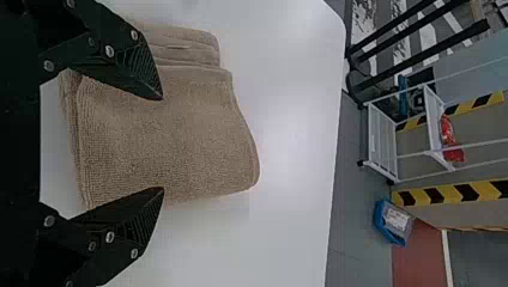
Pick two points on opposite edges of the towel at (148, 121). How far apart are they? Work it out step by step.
Real span: about 17.0 cm
Opposite edges: (69, 137), (236, 105)
Apparent span = sqrt((236 - 69)^2 + (137 - 105)^2) = 170 px
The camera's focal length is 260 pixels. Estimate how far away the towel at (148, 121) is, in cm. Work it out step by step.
Distance = focal length * real span / apparent span = 260 * 17.0 / 170 = 26.0 cm
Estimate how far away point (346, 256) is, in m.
1.58
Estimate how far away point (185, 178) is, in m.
0.25
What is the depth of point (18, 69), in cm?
9.4
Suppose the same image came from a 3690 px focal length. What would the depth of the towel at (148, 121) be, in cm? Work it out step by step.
Distance = focal length * real span / apparent span = 3690 * 17.0 / 170 = 369.0 cm
